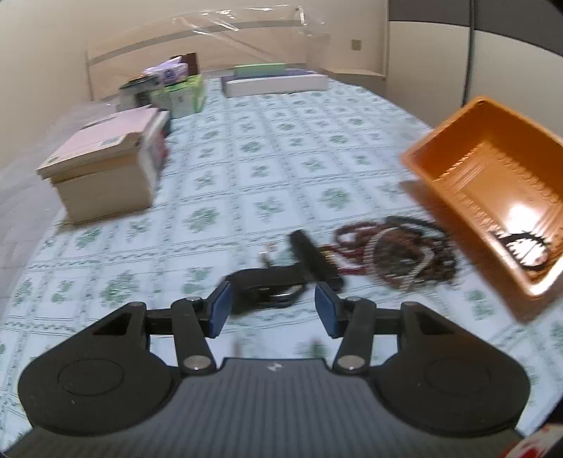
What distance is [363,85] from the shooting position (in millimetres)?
1548

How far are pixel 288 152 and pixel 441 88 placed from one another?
145.9 centimetres

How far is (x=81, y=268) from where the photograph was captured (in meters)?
0.251

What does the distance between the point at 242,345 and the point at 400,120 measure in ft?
2.135

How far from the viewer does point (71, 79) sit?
3.753ft

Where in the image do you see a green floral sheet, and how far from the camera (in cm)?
(246, 169), 40.4 cm

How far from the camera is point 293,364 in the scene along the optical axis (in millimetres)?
60

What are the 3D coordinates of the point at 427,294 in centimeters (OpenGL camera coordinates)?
(14.3, -6.7, -20.8)

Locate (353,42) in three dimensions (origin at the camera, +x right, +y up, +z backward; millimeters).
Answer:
(610, 1401, -1619)

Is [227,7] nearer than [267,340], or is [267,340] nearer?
[267,340]

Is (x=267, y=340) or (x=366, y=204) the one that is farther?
(x=366, y=204)

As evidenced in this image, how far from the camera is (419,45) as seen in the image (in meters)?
1.257

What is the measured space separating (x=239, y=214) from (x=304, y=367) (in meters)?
0.268

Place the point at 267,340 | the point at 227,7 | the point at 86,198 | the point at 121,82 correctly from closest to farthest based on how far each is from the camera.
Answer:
the point at 267,340 → the point at 86,198 → the point at 227,7 → the point at 121,82

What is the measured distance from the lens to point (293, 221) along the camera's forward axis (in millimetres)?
301

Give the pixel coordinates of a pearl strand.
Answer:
[393, 253]

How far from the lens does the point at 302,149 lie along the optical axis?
452 millimetres

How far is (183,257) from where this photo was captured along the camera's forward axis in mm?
264

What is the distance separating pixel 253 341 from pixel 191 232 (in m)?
0.158

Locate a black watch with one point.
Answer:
(274, 282)
